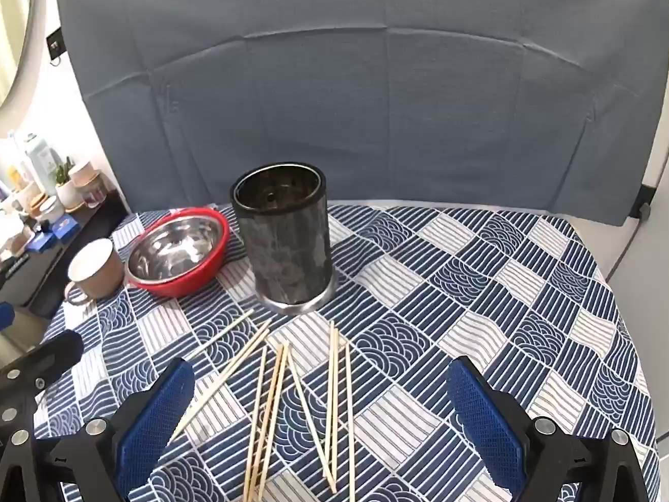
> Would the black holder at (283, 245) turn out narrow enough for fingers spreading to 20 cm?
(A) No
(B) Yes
(B) Yes
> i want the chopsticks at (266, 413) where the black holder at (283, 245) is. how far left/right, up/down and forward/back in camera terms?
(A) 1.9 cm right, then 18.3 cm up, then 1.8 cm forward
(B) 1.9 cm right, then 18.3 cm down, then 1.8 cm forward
(A) 1.9 cm right, then 18.3 cm up, then 1.8 cm forward
